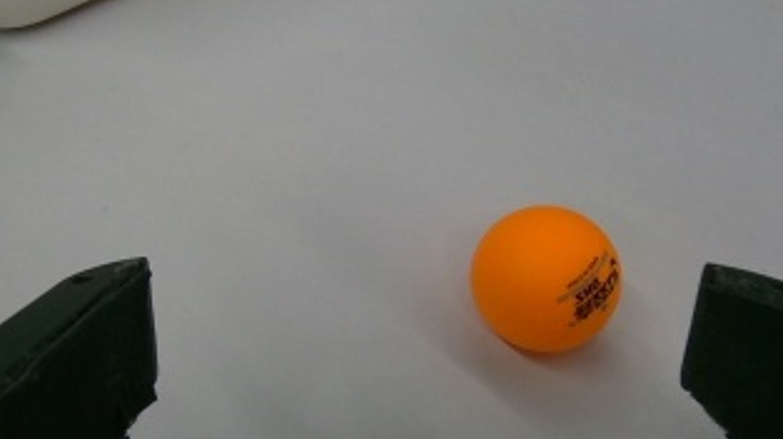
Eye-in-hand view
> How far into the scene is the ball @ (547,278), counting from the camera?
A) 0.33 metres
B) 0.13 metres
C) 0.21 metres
B) 0.13 metres
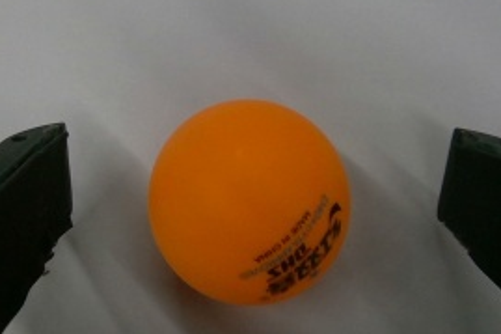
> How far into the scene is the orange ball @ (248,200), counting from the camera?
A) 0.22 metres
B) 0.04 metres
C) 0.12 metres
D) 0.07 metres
D) 0.07 metres
